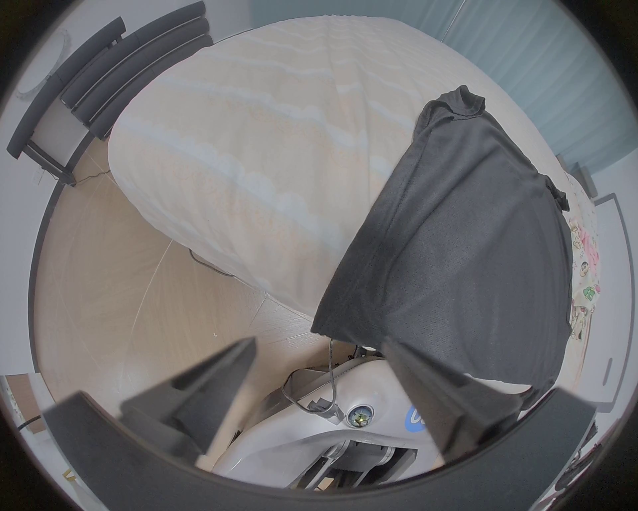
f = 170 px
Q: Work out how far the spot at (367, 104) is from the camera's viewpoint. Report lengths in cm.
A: 13.8 centimeters
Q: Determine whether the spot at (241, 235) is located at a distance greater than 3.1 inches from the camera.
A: yes
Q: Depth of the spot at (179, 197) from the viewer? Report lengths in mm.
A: 117 millimeters
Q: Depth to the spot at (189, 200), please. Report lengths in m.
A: 0.116 meters
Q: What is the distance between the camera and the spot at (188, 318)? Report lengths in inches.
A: 18.5 inches
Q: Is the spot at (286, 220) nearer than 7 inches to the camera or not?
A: yes
